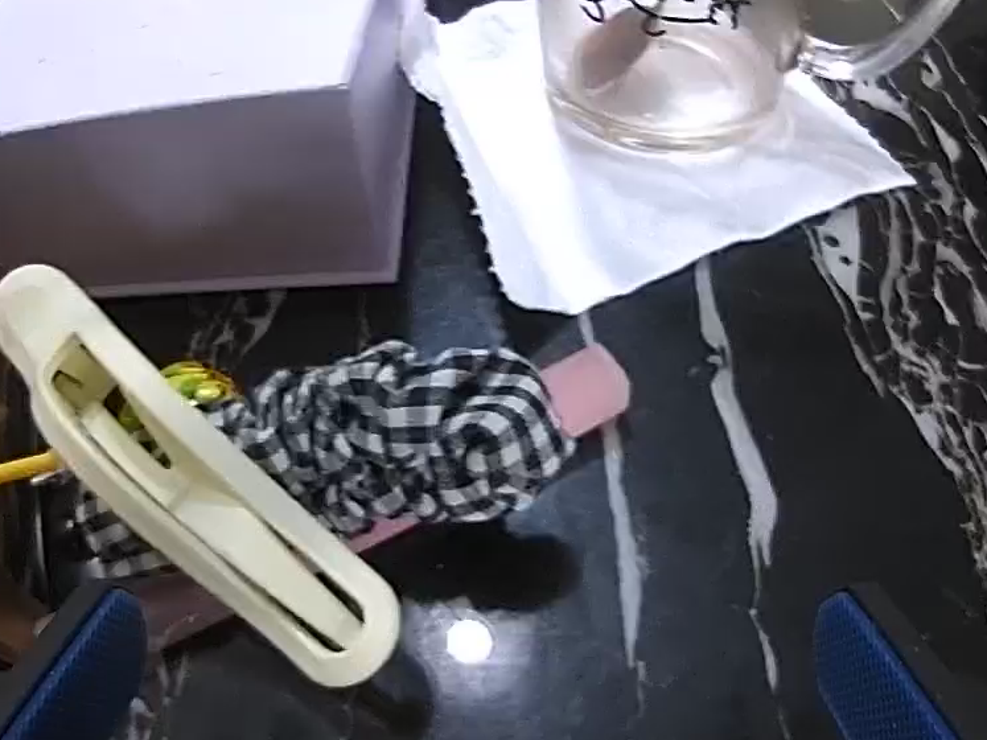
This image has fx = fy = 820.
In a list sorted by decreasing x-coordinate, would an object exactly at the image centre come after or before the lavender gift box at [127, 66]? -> before
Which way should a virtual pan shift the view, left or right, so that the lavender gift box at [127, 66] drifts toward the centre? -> left
